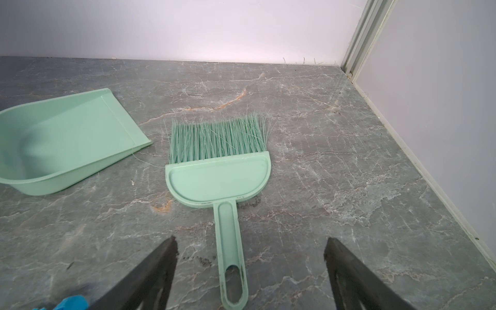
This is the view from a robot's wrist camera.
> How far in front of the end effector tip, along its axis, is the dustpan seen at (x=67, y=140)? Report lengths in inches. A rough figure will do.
6 inches
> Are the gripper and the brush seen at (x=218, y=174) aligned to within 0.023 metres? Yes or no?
no
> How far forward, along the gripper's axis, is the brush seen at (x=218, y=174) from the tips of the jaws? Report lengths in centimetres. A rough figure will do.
10 centimetres
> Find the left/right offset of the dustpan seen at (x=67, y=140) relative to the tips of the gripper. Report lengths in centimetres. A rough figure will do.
left: 23 centimetres
